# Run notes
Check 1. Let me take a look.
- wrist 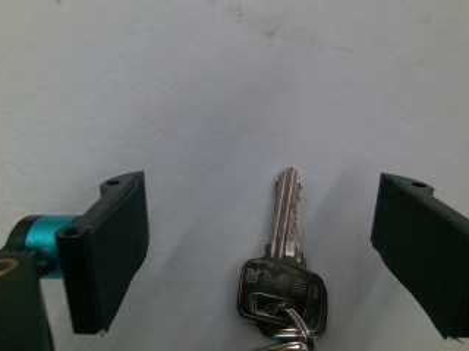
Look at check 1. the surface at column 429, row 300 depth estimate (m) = 0.075
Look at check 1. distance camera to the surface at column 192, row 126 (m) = 0.122
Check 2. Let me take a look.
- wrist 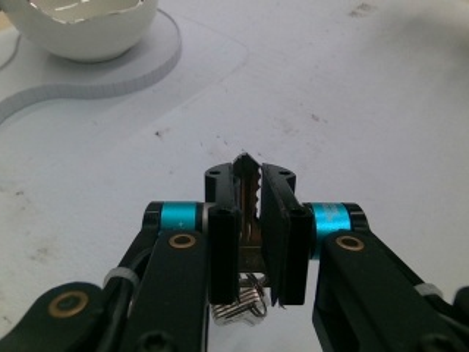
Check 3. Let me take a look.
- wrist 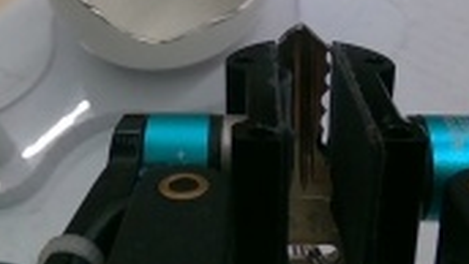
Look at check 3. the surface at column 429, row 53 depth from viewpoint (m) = 0.387
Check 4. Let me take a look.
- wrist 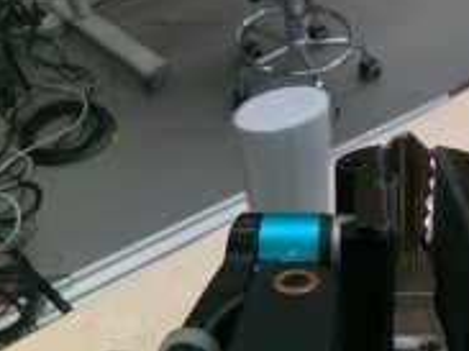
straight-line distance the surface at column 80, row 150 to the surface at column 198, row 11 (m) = 0.658
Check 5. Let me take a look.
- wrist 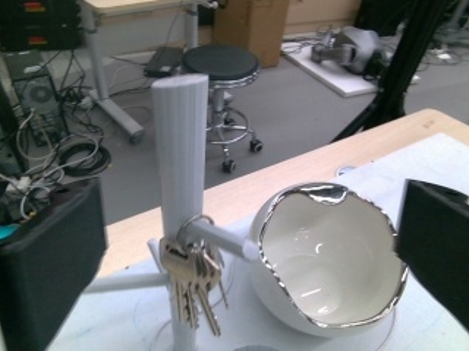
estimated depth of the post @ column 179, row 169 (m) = 0.127
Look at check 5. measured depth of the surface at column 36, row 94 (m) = 1.314
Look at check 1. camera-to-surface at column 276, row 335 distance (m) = 0.104
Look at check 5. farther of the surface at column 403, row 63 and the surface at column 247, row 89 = surface at column 247, row 89
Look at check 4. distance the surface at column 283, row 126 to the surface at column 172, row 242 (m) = 1.165
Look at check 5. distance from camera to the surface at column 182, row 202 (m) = 0.140
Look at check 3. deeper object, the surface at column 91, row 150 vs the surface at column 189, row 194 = surface at column 91, row 150
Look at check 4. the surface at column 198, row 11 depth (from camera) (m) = 1.857
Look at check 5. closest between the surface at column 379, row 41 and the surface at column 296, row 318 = surface at column 296, row 318
